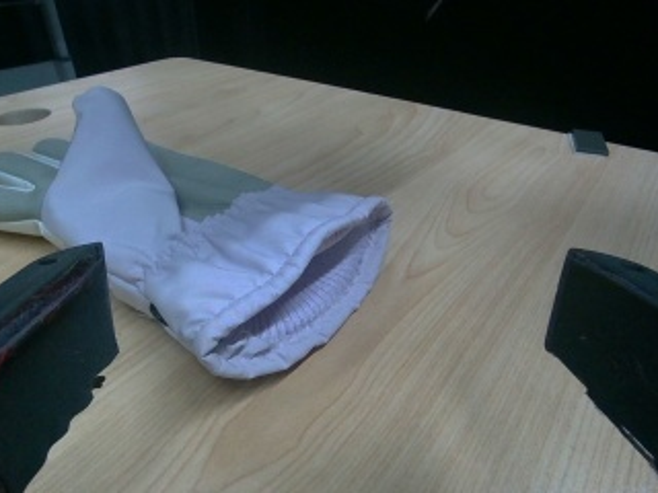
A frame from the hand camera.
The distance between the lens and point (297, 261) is 159mm.
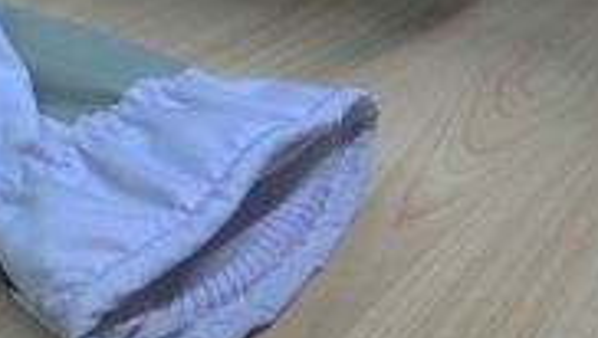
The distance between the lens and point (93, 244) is 145mm.
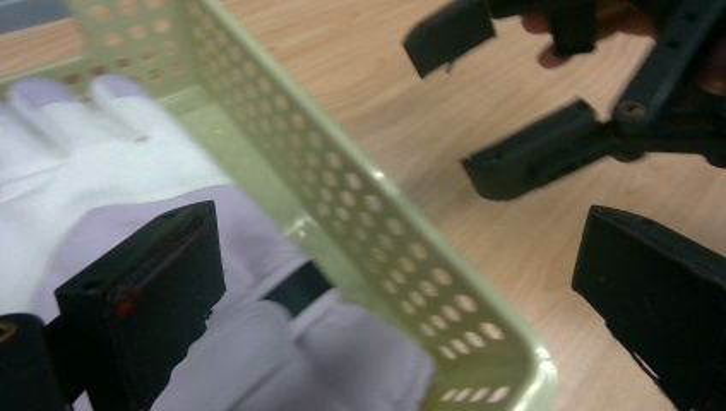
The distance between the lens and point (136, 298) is 60mm.
